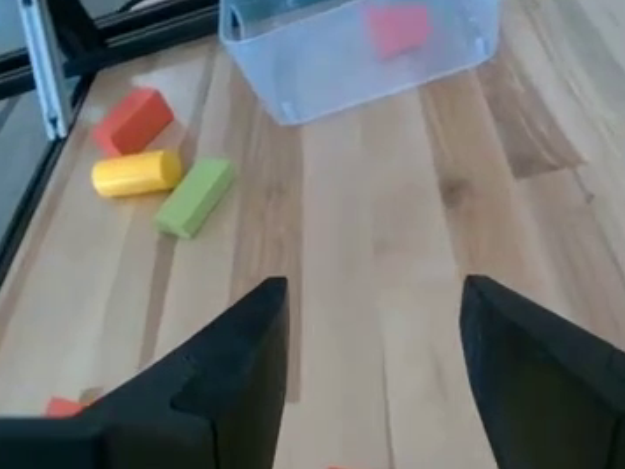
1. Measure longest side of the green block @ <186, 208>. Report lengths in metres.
Approximately 0.062 metres.
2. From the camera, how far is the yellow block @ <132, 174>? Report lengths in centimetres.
Roughly 41.1 centimetres.
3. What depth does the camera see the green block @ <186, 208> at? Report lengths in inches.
15.0 inches, roughly.
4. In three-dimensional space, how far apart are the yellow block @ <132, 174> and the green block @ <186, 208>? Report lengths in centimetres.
Roughly 6.1 centimetres.
